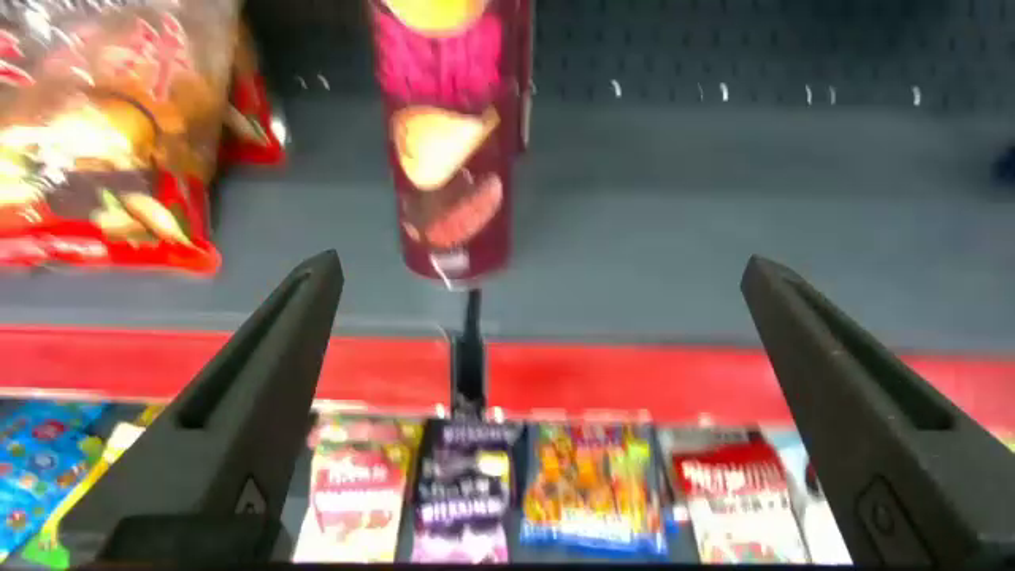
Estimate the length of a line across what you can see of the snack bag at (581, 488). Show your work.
Real span ≈ 15.1 cm
Edge pixels: (529, 486), (657, 491)
Span in the image = √((657 − 529)² + (491 − 486)²) = 128 px
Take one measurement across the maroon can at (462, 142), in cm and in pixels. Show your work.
Real span ≈ 6.2 cm
Edge pixels: (389, 142), (519, 142)
Span in the image = 519 − 389 = 130 px
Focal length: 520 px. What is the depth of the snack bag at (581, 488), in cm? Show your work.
Distance = focal length × real span ÷ span in the image = 520 × 15.1 ÷ 128 = 61.3 cm
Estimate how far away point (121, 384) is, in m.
0.28
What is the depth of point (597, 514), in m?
0.59
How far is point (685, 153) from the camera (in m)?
0.42
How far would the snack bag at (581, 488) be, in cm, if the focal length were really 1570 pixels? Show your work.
Distance = focal length × real span ÷ span in the image = 1570 × 15.1 ÷ 128 = 185.2 cm
